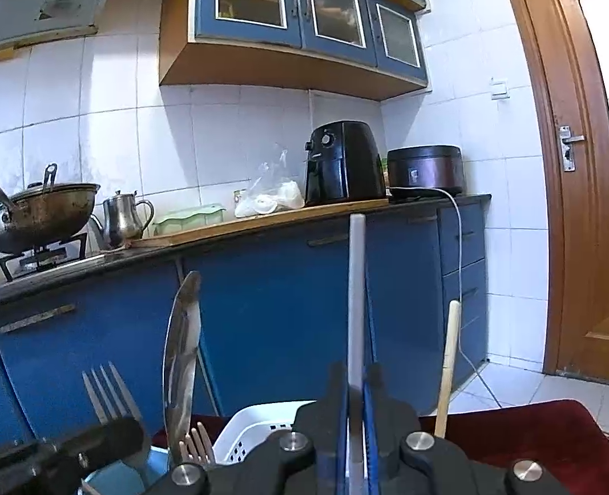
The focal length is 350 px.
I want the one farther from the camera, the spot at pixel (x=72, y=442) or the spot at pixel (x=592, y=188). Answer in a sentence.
That would be the spot at pixel (x=592, y=188).
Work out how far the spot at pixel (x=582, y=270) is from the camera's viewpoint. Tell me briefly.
103.0 cm.
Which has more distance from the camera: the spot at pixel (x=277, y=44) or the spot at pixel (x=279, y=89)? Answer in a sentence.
The spot at pixel (x=279, y=89) is deeper.
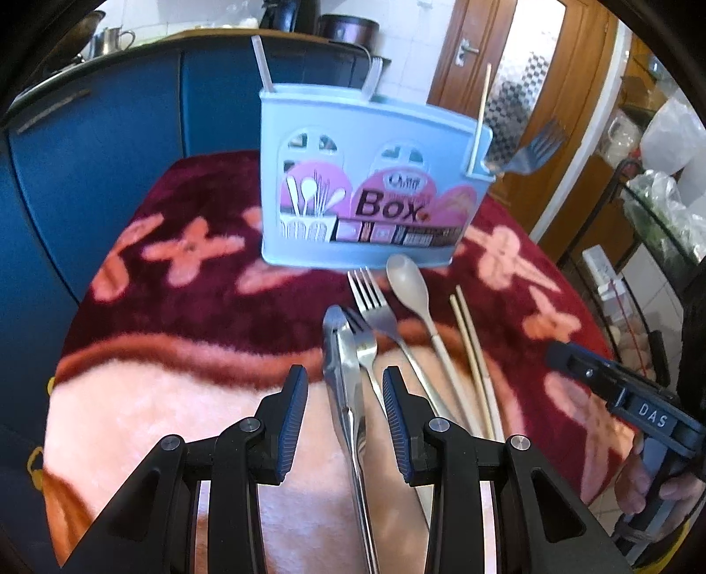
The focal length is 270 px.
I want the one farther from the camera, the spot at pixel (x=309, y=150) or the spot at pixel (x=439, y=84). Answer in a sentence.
That would be the spot at pixel (x=439, y=84).
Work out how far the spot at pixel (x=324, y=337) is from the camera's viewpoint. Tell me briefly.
17.7 cm.
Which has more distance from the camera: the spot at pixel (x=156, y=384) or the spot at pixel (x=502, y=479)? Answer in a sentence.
The spot at pixel (x=156, y=384) is deeper.
